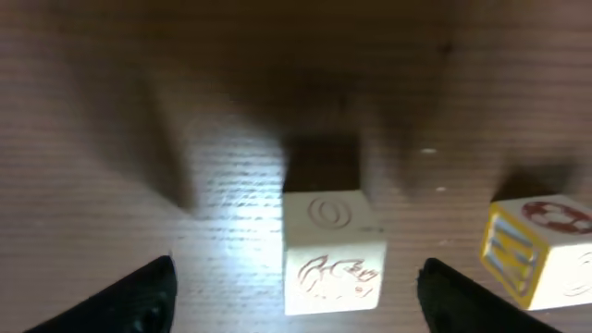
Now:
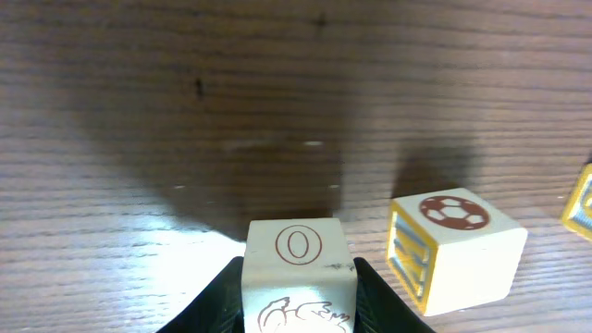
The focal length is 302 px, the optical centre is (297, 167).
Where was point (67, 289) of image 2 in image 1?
[215, 263]
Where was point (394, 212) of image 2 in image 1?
[493, 214]
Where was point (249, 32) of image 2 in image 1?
[386, 59]
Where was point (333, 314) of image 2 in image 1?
moved
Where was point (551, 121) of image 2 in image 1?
out of view
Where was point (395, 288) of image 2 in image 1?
[488, 283]
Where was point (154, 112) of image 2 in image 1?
[302, 123]
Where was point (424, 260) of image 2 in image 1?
[530, 259]
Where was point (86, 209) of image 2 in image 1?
[239, 199]
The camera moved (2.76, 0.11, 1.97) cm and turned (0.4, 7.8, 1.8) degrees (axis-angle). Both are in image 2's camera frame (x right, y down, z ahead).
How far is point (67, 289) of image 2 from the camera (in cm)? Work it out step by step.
Match in image 1: (215, 263)
Lens distortion: small
With the camera's turn undone = (215, 263) rotated by (-0.4, -7.8, -1.8) degrees = (172, 273)
Parallax in x = 172 - 67 = 105 px
Pixels from centre = 172 - 297 = -125 px
Depth = (focal length · move right - pixels from centre · move ahead) / parallax = (302 · 2.76 - (-125) · 1.97) / 105 = (833.52 - (-246.25)) / 105 = 1079.77 / 105 = 10.3 cm
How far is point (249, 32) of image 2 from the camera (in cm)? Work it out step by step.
Match in image 1: (386, 59)
Lens distortion: small
With the camera's turn undone = (386, 59) rotated by (-0.4, -7.8, -1.8) degrees = (339, 62)
Parallax in x = 339 - 249 = 90 px
Pixels from centre = 339 - 297 = 42 px
Depth = (focal length · move right - pixels from centre · move ahead) / parallax = (302 · 2.76 - 42 · 1.97) / 90 = (833.52 - 82.74) / 90 = 750.78 / 90 = 8.3 cm
